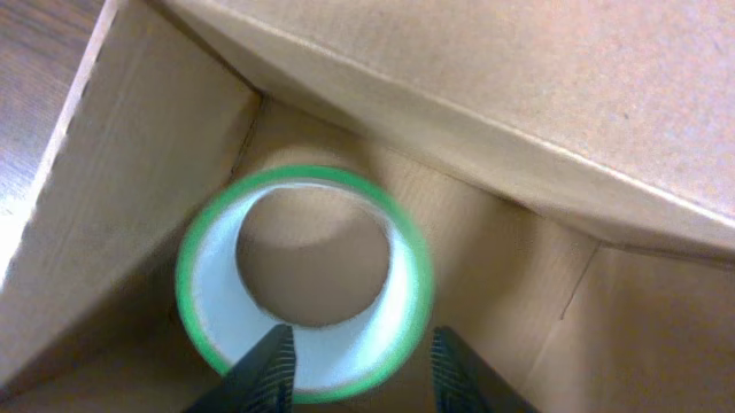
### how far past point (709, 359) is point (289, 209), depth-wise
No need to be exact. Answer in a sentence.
From the camera, point (289, 209) is more distant than point (709, 359) by 8 centimetres.

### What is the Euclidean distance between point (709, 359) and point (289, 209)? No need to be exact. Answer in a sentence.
Measured in 3D, the distance from point (709, 359) to point (289, 209) is 17 centimetres.

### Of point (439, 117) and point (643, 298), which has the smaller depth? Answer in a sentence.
Of point (643, 298) and point (439, 117), the one nearer the lens is point (439, 117).

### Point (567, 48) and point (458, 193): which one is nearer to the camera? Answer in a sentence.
Of the two, point (567, 48) and point (458, 193), the one nearest the camera is point (567, 48).

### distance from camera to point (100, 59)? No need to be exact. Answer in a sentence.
The picture puts point (100, 59) at a depth of 10 centimetres.

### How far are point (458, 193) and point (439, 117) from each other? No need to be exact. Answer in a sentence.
Point (458, 193) and point (439, 117) sit about 9 centimetres from each other.

